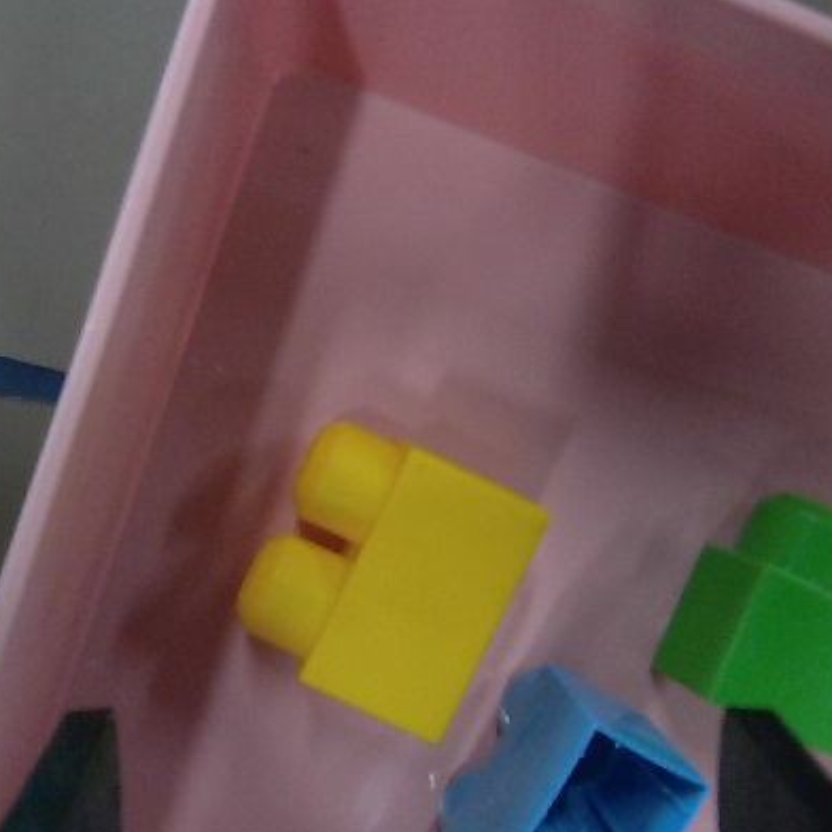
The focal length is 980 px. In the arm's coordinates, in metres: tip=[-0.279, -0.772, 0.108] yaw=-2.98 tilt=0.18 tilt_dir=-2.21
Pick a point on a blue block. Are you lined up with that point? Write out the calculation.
Blue block: pixel (584, 796)
Going straight down, the gripper lands at: (364, 616)
Offset right in the picture: about 0.056 m
Offset up in the picture: about -0.049 m
Picture right, in the arm's axes = (cos(yaw), sin(yaw)) = (cos(-2.98), sin(-2.98)) = (-0.987, -0.161)
Picture up, in the arm's axes = (-sin(yaw), cos(yaw)) = (0.161, -0.987)
Move = offset right * picture right + offset up * picture up = 0.056 * (-0.987, -0.161) + (-0.049) * (0.161, -0.987) = (-0.063, 0.039) m
Goal = tip + move = (-0.279, -0.772) + (-0.063, 0.039) = (-0.342, -0.733) m
Distance to move = sqrt((-0.063)^2 + 0.039^2) = 0.074 m
Lined up (within 0.02 m)? 0.074 >= 0.02, so no
